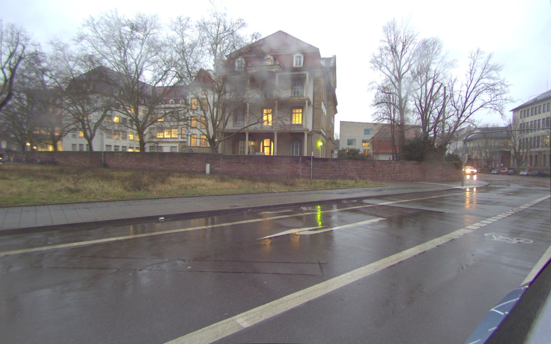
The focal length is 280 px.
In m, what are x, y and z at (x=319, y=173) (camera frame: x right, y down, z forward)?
(5.10, 0.44, 30.58)

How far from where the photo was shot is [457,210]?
10.8 metres

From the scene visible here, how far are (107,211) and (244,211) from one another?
4186 millimetres

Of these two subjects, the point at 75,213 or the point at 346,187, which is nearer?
the point at 75,213

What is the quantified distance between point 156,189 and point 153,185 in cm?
78

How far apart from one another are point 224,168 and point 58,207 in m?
24.4

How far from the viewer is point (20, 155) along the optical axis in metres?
55.2

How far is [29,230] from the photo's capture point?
6.39 meters

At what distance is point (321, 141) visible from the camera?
43002 millimetres

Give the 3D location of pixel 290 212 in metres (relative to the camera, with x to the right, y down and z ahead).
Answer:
(0.65, 1.44, 9.73)

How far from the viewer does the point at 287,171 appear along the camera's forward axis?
3099 cm

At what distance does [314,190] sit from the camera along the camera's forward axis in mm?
16286

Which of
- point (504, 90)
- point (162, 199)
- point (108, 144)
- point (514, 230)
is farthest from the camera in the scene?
point (108, 144)

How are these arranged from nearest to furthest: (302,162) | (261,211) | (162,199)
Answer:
(261,211)
(162,199)
(302,162)

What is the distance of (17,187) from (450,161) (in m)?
40.3

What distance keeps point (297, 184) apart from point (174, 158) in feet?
70.0

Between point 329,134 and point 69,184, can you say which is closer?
point 69,184

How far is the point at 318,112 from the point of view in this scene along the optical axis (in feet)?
140

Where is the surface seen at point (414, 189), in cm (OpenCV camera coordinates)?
(1022, 141, 2035)

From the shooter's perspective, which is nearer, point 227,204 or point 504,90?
point 227,204

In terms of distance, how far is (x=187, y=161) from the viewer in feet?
113

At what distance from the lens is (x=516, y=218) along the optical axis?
9359 mm

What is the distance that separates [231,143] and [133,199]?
36.5 meters
